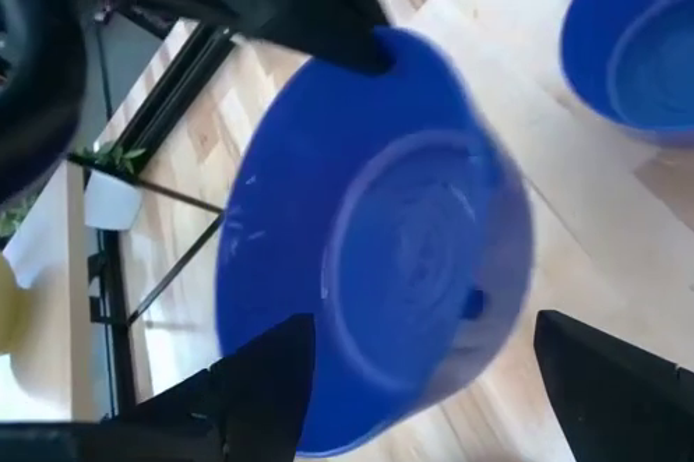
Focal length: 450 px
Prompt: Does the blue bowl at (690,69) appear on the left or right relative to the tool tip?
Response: The blue bowl at (690,69)? right.

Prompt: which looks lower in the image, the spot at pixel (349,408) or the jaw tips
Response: The spot at pixel (349,408) is lower in the image.

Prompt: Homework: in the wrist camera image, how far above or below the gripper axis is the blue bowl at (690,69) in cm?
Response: It's 6.8 cm up.

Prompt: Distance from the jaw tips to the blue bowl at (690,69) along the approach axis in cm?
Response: The blue bowl at (690,69): 16.4 cm.

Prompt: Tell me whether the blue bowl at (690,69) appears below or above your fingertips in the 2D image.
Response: The blue bowl at (690,69) appears above the fingertips in the 2D image.

